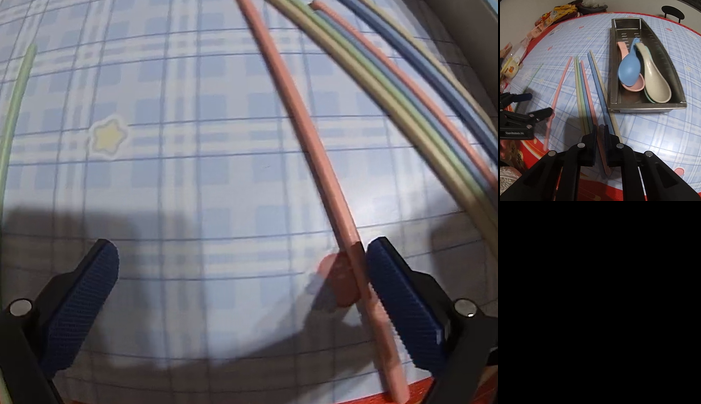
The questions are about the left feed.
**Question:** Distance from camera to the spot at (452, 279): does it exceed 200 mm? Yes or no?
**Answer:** no

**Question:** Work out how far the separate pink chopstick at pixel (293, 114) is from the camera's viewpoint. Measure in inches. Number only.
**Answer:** 5.3

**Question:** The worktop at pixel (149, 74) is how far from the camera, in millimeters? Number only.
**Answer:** 134

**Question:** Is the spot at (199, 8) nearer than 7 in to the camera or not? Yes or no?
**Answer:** yes

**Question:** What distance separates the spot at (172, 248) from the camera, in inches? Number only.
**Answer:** 4.8

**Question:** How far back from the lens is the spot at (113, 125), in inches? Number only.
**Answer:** 5.1

